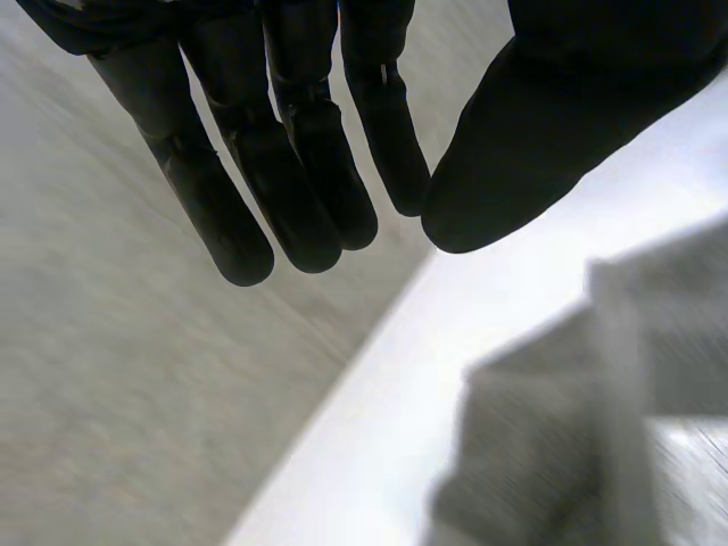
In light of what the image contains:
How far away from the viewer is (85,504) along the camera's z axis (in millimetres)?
546

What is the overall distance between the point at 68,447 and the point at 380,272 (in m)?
0.487

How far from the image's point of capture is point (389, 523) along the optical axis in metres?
0.359

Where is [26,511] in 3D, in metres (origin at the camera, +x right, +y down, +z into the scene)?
(-0.397, 0.276, 0.521)

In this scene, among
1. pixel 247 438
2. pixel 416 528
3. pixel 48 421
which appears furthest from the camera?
pixel 247 438

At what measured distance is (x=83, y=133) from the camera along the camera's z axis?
0.570 meters

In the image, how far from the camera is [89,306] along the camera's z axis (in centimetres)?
56.1

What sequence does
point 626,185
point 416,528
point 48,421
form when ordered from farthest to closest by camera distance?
point 48,421
point 626,185
point 416,528

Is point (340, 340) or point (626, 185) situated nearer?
point (626, 185)

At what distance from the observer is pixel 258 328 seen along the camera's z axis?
65.1cm

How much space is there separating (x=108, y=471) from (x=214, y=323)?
8.76 inches

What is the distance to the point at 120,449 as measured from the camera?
0.565 m

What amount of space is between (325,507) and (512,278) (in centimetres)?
30.4

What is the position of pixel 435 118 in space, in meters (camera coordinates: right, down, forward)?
(0.127, -0.287, 0.809)

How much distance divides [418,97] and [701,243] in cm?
58.3

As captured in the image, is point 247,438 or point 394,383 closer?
point 394,383

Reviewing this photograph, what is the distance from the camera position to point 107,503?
556 mm

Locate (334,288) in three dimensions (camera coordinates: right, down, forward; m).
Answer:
(-0.048, 0.018, 0.706)

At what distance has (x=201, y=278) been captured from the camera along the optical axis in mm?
621

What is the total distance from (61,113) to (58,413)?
376 millimetres

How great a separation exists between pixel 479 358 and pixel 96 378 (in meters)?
0.471

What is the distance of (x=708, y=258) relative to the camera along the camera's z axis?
0.303m

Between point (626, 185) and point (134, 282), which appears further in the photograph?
point (134, 282)
